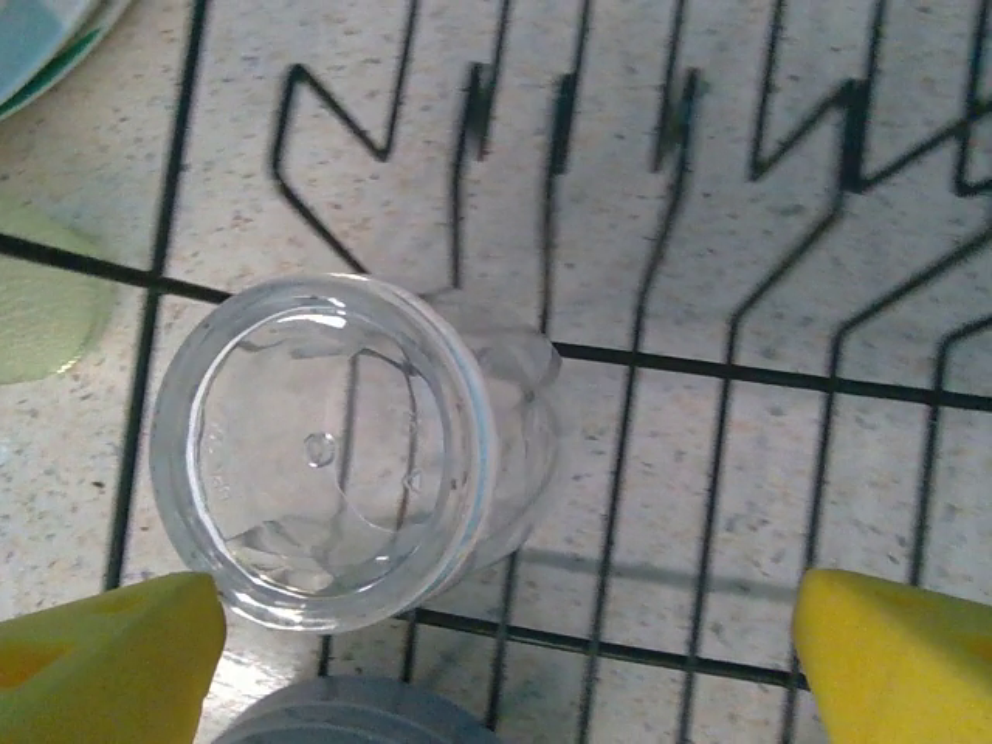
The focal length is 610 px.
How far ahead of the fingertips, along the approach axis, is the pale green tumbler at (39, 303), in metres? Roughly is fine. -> 0.11 metres.
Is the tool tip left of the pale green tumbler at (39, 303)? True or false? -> false
